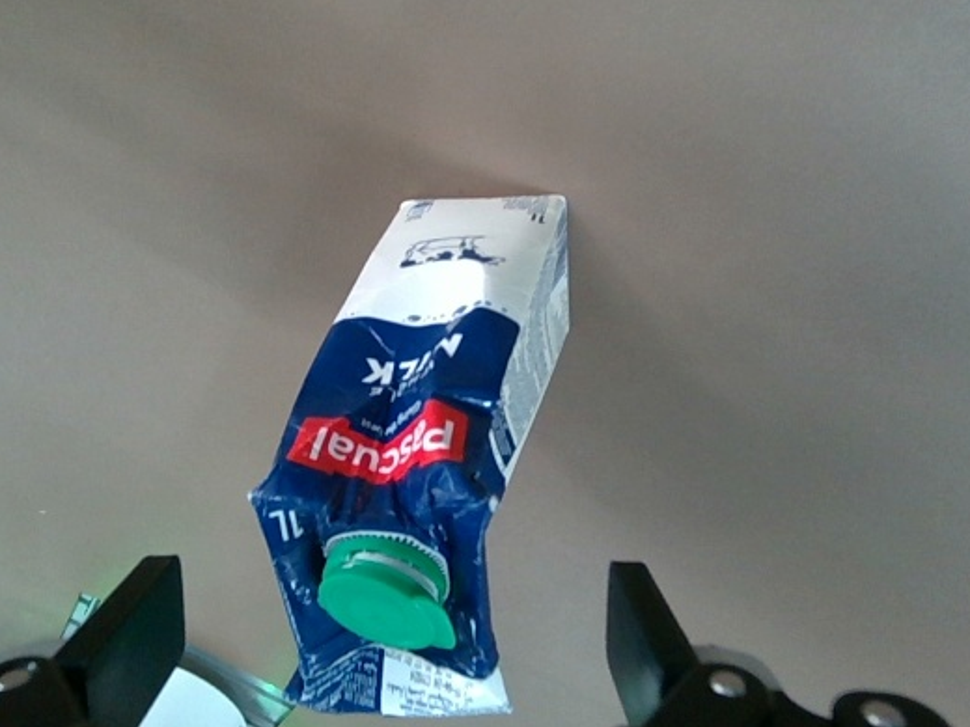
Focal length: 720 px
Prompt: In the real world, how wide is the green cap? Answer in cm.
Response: roughly 2.8 centimetres

